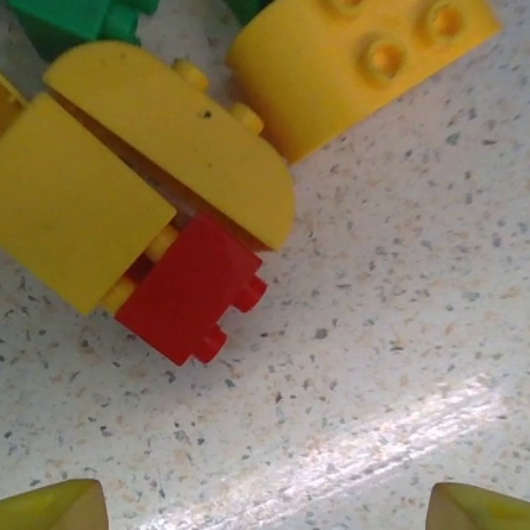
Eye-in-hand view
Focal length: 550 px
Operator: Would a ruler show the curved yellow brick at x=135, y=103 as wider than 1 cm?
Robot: Yes.
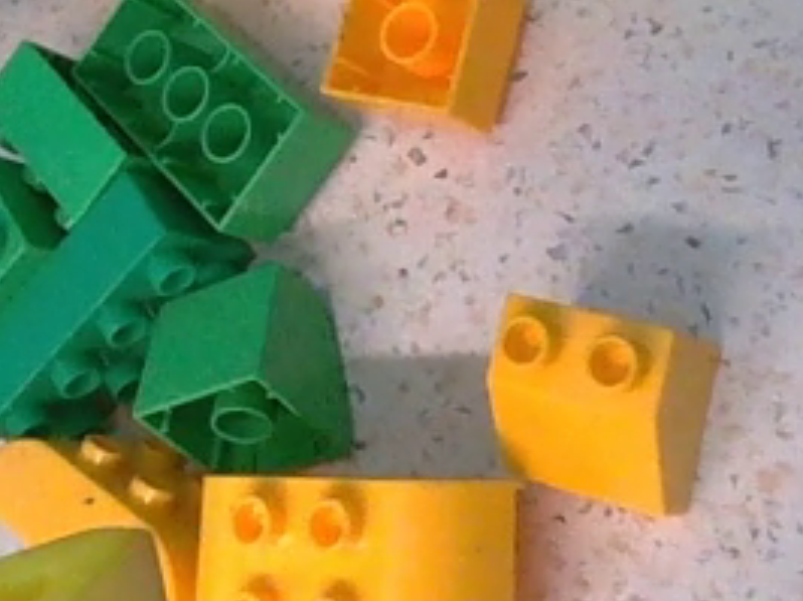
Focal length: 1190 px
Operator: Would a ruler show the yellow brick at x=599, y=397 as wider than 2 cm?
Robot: Yes.
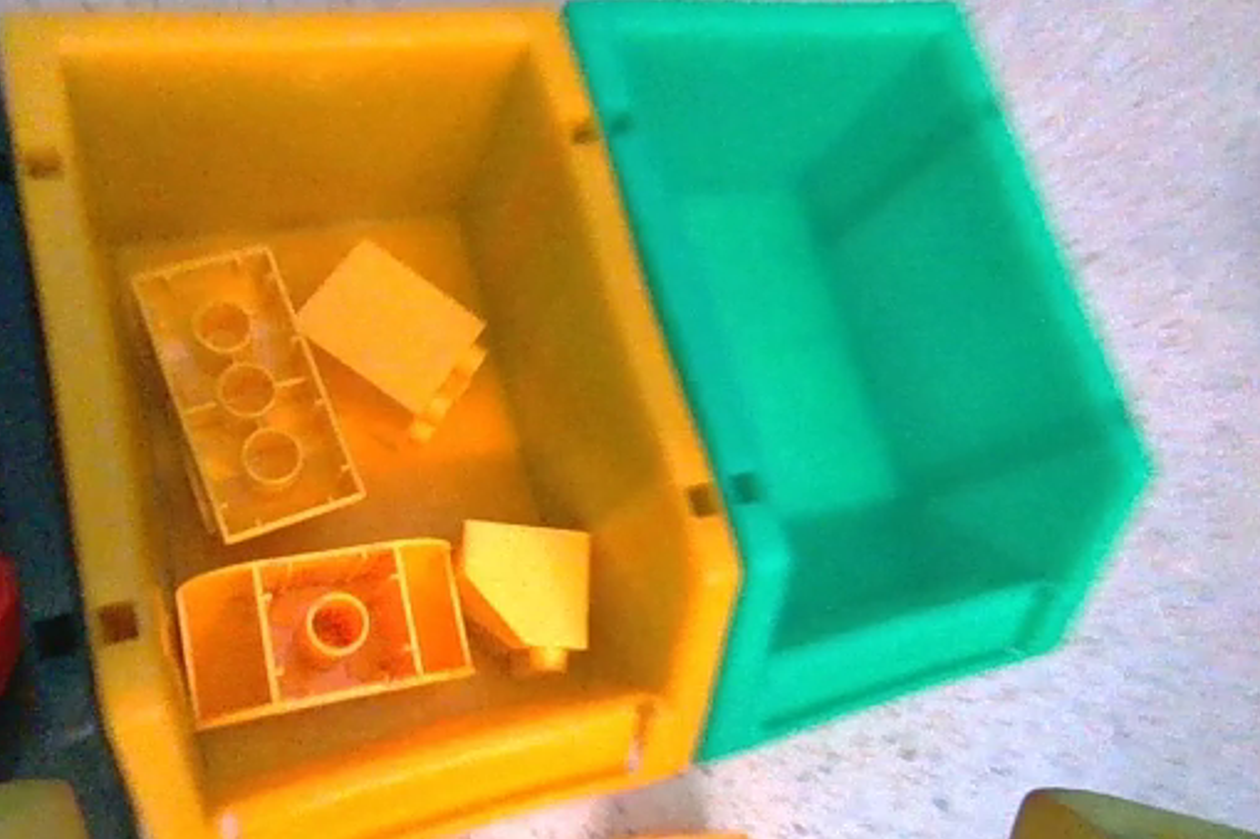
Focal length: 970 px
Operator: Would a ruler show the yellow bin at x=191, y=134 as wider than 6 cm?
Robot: Yes.
